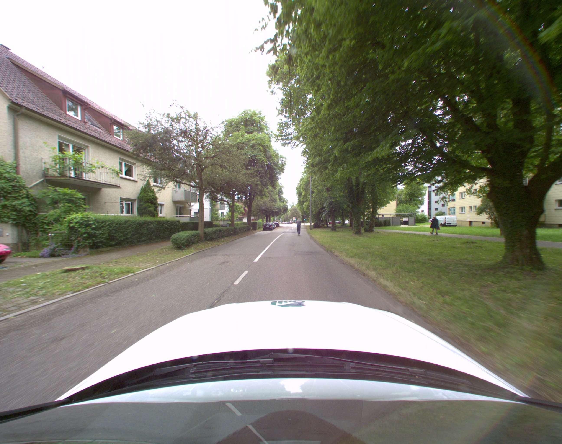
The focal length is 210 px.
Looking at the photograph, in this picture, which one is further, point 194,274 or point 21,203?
point 21,203

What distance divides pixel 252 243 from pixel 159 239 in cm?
674

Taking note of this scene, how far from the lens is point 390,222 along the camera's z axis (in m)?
45.1

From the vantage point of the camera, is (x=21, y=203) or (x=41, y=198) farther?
(x=41, y=198)

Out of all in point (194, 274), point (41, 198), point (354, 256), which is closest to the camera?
point (194, 274)

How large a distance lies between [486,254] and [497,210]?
12.8ft

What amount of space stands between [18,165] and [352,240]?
61.1ft

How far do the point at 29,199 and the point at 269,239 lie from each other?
45.5 ft

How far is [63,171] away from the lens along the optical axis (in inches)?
417

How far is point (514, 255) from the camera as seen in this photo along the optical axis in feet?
19.1

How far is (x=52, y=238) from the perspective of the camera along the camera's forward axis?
9.25 m

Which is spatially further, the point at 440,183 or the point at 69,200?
the point at 69,200

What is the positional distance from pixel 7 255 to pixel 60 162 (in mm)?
5015

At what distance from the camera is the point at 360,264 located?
6.61 meters

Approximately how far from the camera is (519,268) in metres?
5.65

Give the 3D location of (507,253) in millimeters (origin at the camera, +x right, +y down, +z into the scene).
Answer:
(6308, 911, 5950)

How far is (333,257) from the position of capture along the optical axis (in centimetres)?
890

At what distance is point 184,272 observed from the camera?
649 cm

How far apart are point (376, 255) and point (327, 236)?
11356 mm

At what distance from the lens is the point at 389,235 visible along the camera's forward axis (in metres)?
18.8

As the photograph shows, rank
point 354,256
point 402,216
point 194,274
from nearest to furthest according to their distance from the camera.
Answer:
point 194,274
point 354,256
point 402,216

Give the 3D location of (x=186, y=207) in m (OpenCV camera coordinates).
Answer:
(-12.16, -1.57, 25.92)

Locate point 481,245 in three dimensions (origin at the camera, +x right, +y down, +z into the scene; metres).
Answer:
(10.18, 1.29, 10.87)
